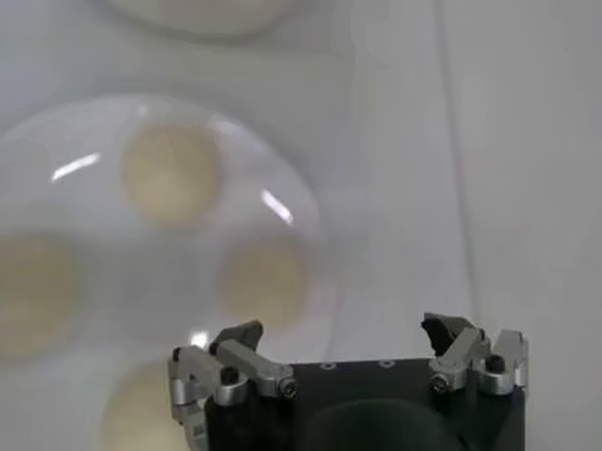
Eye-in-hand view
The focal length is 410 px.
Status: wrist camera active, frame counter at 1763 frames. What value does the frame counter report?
The frame counter reports 1763 frames.

Does the camera see the surface at (535, 308) at a greater distance than the surface at (202, 311)?
yes

Estimate the distance from the camera to the plate located at (282, 208). Use a full sentence.
The photo places the plate located at (282, 208) at a depth of 41.2 cm.

Compute the depth of the surface at (242, 178) in camera coordinates. Use a full sentence.
The camera sees the surface at (242, 178) at a depth of 39.5 cm.

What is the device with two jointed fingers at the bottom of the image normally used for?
Grasping and holding objects.

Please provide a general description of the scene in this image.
The image shows a blurred view of a pale surface, on the left of which is a round, glossy white plate bearing several round, pale yellow items. Another pale, rounded object is partly visible at the top edge. A gripper with a dark body and two open fingers is visible at the bottom of the frame.

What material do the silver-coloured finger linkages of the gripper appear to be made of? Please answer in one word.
Metal

